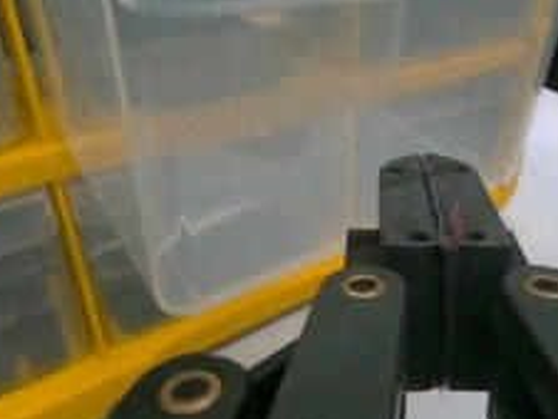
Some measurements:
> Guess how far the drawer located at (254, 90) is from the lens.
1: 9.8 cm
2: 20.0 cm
2
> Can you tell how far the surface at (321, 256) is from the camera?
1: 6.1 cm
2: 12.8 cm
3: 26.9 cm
3
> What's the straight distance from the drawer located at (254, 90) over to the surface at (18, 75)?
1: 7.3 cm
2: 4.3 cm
1
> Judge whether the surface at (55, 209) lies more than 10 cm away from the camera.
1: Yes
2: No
1
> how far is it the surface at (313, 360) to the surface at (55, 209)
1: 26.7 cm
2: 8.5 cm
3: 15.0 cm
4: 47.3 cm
3
